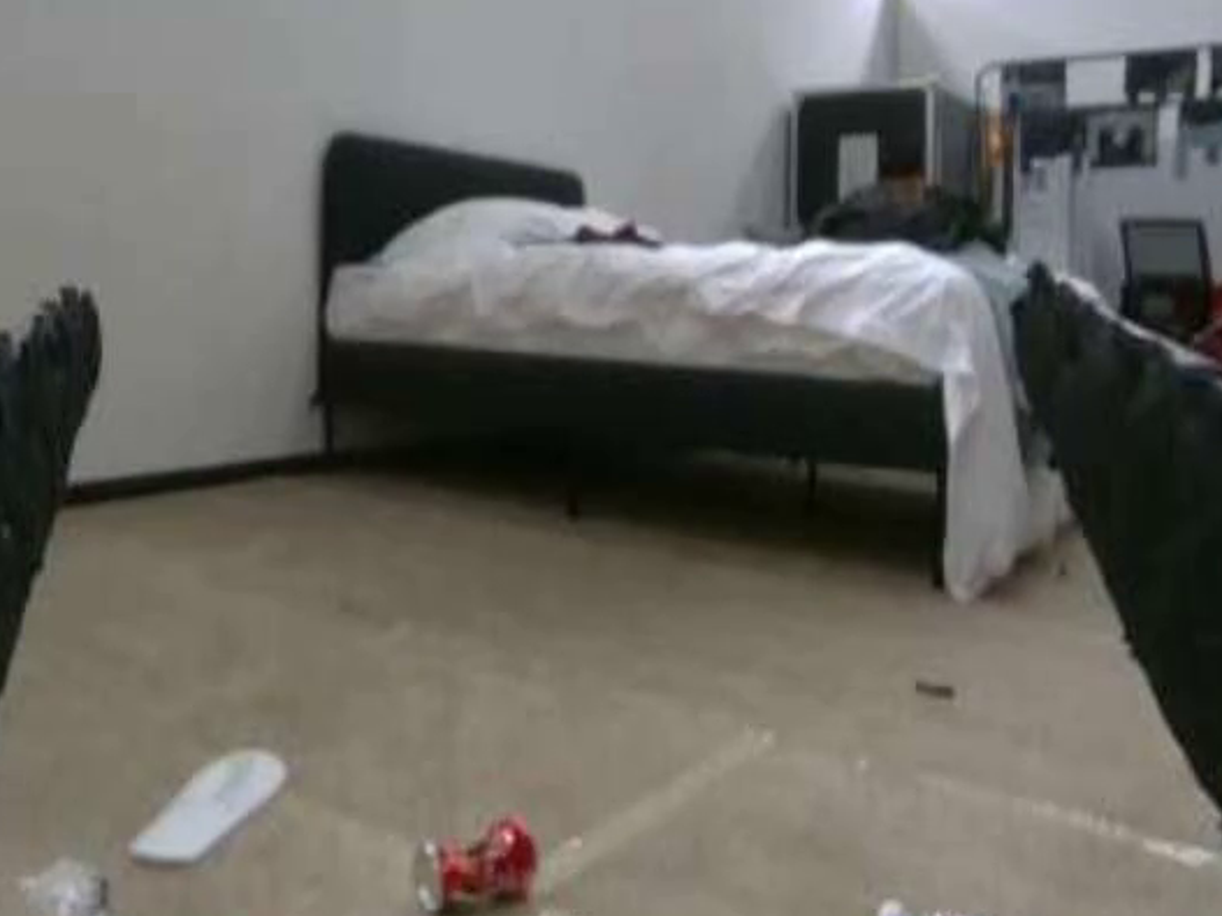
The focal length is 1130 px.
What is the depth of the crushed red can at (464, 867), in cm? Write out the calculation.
Real span: about 12.6 cm
Opposite edges: (412, 876), (536, 855)
Span in pixels = sqrt((536 - 412)^2 + (876 - 855)^2) = 126 px
Depth = focal length * real span / span in pixels = 1130 * 12.6 / 126 = 113.0 cm
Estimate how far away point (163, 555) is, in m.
2.484
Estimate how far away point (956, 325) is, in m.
2.376
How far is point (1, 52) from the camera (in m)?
2.748
